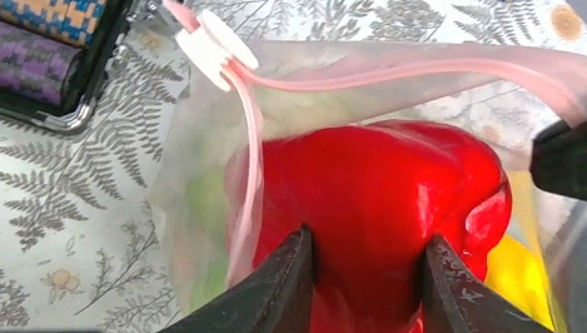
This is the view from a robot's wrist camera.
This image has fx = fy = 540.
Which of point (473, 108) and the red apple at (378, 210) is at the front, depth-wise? the red apple at (378, 210)
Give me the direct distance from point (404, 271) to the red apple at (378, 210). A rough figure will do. 17 millimetres
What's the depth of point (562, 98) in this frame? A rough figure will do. 128 millimetres
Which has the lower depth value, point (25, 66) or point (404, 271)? point (404, 271)
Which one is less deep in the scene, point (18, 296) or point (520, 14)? point (18, 296)
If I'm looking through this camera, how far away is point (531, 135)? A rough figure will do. 491 millimetres
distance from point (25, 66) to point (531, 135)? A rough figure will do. 413 millimetres
